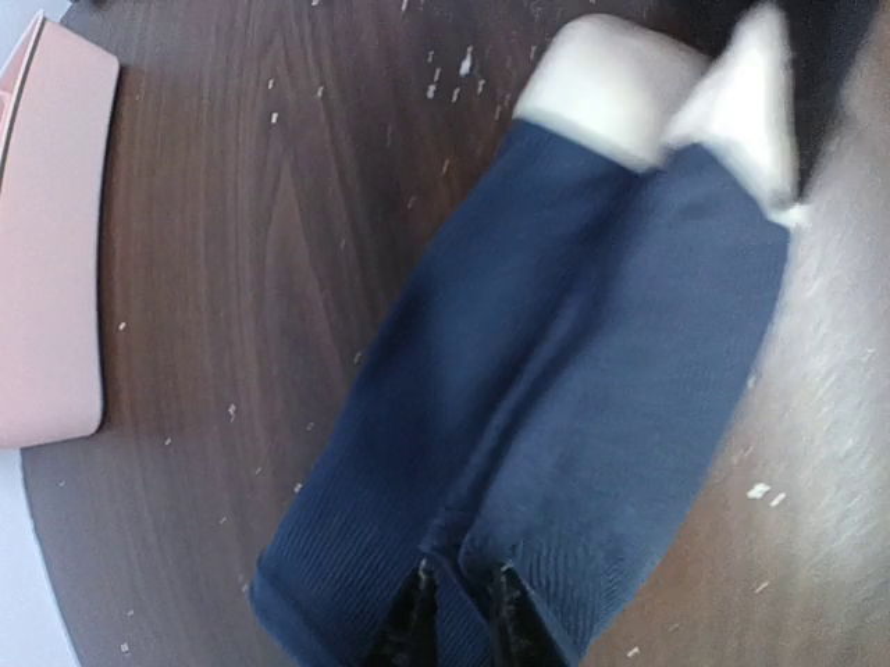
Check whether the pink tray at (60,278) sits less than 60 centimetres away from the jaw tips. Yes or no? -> Yes.
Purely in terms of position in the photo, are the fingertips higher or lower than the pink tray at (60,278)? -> Lower.
